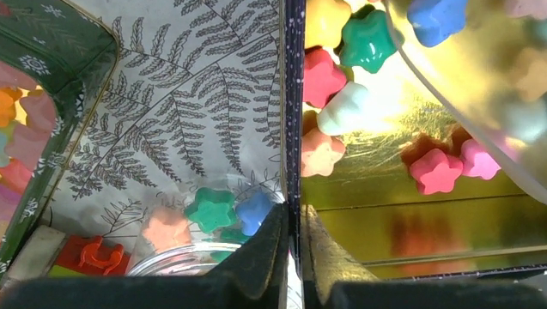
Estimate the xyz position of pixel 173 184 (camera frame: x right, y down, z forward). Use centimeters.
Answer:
(-4.9, 1.5, 18.8)

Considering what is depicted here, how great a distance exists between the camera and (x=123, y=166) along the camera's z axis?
0.593 ft

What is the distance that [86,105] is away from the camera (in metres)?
0.124

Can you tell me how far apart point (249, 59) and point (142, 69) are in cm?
4.4

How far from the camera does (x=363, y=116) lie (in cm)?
15.4

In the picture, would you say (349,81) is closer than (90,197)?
Yes

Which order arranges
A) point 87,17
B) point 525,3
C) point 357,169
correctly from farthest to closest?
point 357,169 > point 87,17 > point 525,3

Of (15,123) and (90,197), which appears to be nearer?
(15,123)

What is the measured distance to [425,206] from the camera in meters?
0.192

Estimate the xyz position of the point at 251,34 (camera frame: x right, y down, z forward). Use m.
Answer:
(-0.009, -0.048, 0.151)

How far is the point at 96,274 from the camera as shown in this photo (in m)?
0.182

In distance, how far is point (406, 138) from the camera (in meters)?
0.176

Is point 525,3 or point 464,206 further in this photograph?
point 464,206

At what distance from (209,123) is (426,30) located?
9.8 centimetres

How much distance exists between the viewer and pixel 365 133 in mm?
173

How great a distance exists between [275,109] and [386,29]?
59 mm

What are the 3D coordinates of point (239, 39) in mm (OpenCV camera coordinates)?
(-13, -46, 152)

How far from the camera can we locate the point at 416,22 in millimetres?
127

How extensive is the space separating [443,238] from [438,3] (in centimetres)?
11.5

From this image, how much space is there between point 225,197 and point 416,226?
0.099 meters

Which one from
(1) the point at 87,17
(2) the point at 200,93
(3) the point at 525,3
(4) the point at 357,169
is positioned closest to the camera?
(3) the point at 525,3

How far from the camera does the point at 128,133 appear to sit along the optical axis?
0.172 metres

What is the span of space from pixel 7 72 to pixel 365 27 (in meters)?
0.135
